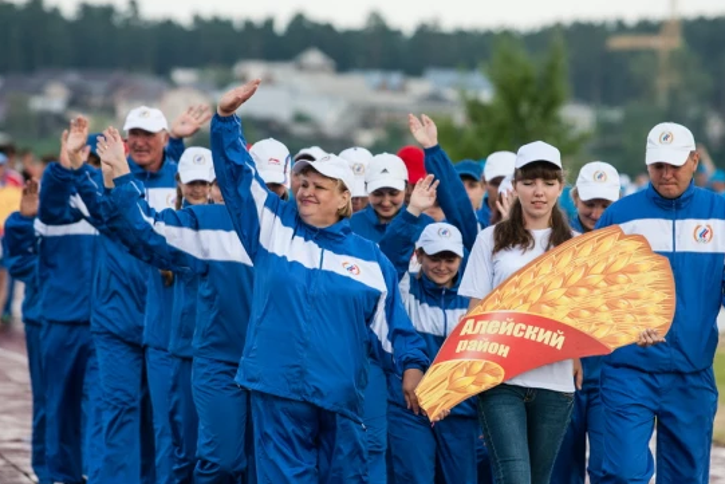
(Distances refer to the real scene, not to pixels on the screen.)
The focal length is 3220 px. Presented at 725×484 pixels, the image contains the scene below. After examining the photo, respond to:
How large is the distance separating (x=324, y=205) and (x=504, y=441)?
1.45m

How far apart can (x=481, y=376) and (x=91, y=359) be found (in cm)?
707

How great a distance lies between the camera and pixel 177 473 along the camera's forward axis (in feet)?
56.3

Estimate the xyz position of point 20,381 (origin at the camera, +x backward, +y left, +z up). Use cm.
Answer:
(-3415, 362, -148)

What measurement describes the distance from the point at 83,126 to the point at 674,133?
3313mm

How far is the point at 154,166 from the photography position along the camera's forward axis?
2001 centimetres

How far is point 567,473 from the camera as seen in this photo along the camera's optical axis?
17.8m

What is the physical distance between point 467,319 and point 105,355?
15.5 ft

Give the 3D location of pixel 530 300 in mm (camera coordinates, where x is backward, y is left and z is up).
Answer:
(-15308, -796, -280)

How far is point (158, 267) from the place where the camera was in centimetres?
1682

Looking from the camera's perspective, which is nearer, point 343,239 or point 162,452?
point 343,239

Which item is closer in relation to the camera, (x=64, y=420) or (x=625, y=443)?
(x=625, y=443)

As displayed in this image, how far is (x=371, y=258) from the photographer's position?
14094 mm

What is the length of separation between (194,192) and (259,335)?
4.64m

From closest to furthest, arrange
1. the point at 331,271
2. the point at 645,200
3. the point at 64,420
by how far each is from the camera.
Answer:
the point at 331,271 < the point at 645,200 < the point at 64,420

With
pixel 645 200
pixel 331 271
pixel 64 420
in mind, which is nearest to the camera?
pixel 331 271

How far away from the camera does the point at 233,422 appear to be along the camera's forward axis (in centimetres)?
1565

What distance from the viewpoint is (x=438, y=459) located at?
17328mm

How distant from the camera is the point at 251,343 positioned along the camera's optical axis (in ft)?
45.4

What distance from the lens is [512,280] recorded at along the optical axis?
50.1 ft

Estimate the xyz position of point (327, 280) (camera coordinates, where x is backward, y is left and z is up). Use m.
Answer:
(-13.74, 0.15, -0.17)

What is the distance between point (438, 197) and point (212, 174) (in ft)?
4.47
